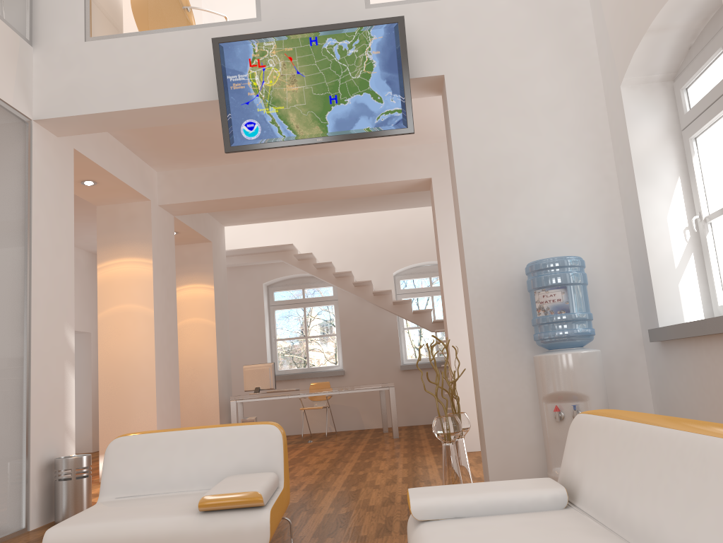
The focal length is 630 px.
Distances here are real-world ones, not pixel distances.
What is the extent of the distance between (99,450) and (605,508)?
19.7ft

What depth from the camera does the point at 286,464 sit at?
10.5ft

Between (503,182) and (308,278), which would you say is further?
(308,278)

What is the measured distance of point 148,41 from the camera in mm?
4838

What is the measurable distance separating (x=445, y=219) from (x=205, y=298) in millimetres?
3972

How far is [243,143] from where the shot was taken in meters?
4.57

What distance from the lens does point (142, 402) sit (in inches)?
262

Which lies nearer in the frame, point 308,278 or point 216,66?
point 216,66

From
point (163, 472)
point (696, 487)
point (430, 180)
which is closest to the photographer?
point (696, 487)

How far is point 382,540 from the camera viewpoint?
3.28m

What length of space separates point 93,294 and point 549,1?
9077mm

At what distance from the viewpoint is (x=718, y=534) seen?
1.25 meters

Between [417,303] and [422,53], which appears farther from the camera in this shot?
[417,303]

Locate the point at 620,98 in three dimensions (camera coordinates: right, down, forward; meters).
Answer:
(1.74, -1.16, 4.21)

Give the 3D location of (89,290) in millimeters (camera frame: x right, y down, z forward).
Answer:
(-4701, 323, 10815)

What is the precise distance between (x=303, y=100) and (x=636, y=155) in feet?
7.56

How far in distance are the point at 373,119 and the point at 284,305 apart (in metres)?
7.13

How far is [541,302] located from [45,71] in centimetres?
409

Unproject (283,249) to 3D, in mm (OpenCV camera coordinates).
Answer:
(-1277, -353, 10251)

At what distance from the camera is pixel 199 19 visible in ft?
15.9

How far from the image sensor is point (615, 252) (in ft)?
14.2

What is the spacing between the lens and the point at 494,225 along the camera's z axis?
441 centimetres

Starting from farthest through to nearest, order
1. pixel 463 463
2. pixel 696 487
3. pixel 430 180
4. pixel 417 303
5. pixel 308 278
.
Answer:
pixel 417 303 > pixel 308 278 > pixel 430 180 > pixel 463 463 > pixel 696 487
